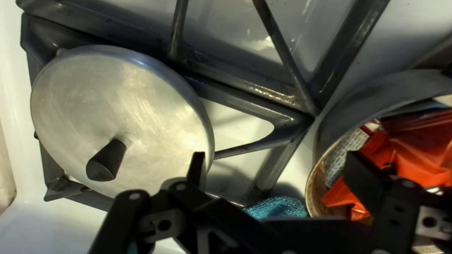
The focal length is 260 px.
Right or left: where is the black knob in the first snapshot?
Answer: Left
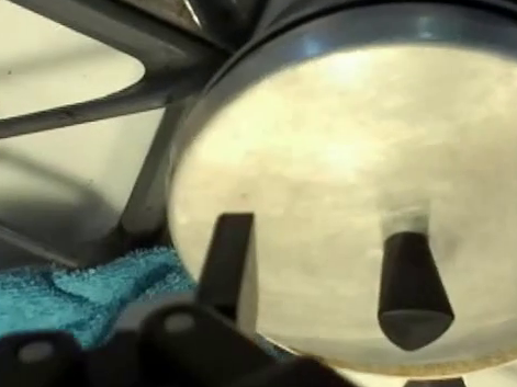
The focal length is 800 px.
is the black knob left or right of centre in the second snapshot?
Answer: Right
